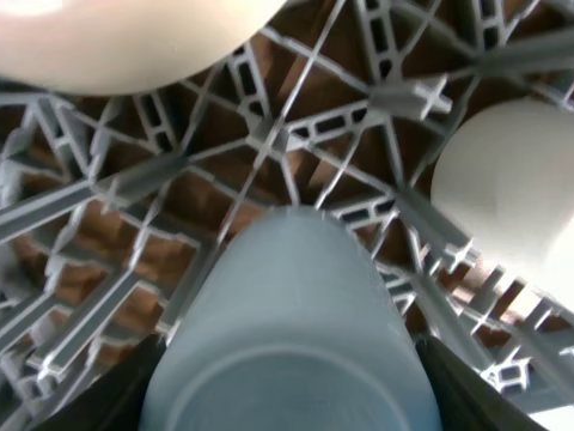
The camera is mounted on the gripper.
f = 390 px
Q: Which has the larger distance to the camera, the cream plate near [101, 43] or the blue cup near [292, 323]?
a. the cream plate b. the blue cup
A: a
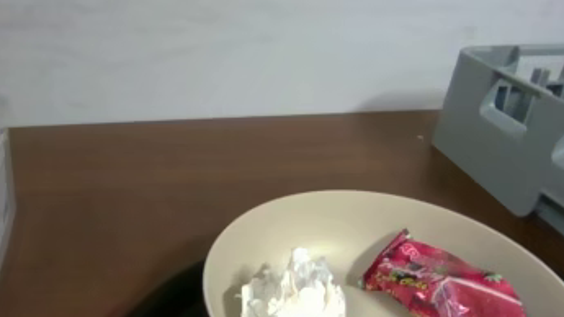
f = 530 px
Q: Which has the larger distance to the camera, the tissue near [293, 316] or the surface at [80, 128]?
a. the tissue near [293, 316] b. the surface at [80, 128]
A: b
